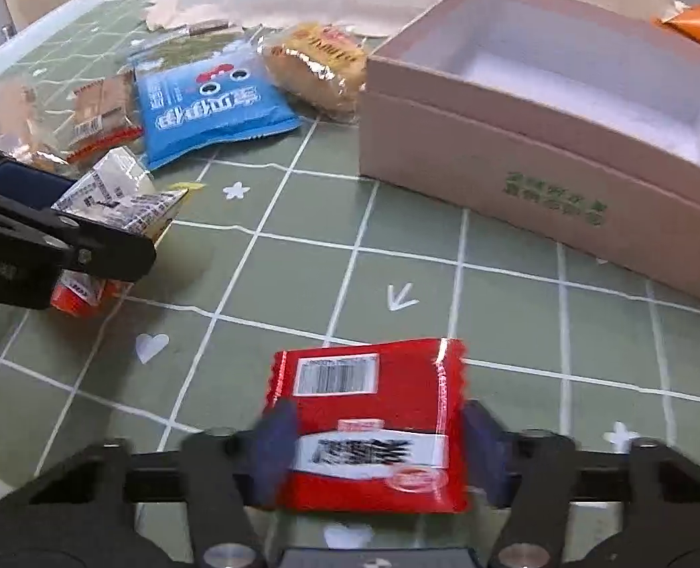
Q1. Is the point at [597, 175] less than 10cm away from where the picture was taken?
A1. Nope.

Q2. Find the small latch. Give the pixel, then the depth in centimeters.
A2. I don't see a small latch.

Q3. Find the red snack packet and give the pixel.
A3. [372, 417]

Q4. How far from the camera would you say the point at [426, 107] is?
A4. Seen from the camera, the point at [426, 107] lies at a depth of 20.8cm.

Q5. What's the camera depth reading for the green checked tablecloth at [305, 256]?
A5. The scene depth at the green checked tablecloth at [305, 256] is 22.4cm.

